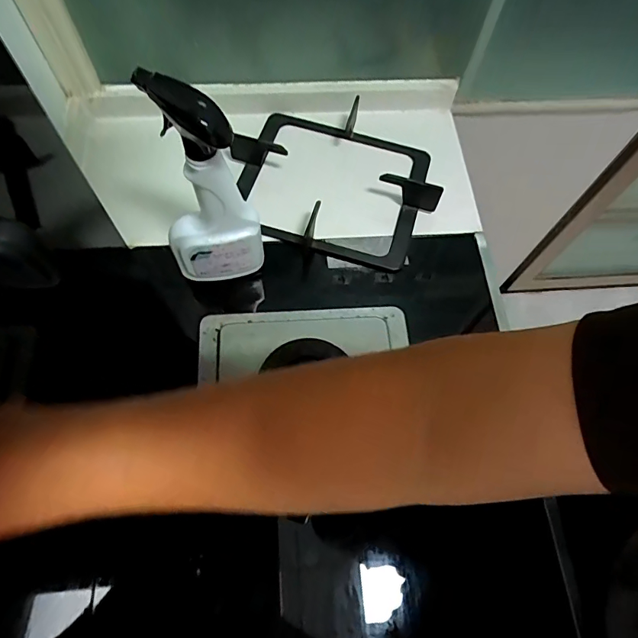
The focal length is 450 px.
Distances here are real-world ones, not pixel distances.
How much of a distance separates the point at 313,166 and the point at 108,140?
1.110 feet

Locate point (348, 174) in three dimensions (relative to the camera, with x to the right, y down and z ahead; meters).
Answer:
(0.045, -0.220, 0.682)

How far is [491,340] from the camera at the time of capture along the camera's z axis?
0.252m

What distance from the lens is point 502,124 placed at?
88.7 cm

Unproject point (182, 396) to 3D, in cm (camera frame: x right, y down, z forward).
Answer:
(-7.2, 4.1, 23.6)

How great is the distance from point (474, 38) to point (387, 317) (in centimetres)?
37.8

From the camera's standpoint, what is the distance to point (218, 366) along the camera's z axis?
1.859ft

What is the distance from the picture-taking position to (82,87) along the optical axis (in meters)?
0.661

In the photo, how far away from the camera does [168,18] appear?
609 millimetres

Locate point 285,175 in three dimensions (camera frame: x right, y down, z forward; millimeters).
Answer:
(-52, -224, 700)

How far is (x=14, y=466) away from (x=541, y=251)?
1.446 m

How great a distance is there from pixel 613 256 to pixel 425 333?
0.630 metres

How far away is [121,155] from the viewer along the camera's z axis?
73.9 centimetres

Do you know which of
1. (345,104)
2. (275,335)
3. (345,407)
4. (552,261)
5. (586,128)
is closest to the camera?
(345,407)

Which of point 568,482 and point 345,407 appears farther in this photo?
point 345,407

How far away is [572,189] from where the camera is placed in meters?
1.146

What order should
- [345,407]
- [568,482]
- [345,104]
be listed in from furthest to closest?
[345,104]
[345,407]
[568,482]

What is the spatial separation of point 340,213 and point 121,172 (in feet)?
1.226

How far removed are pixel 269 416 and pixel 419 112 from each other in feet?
2.093

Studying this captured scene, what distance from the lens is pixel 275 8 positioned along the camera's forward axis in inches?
31.95

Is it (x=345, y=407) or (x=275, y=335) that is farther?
(x=275, y=335)

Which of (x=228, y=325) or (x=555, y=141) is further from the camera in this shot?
(x=555, y=141)

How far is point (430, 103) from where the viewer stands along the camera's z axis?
73.7 centimetres
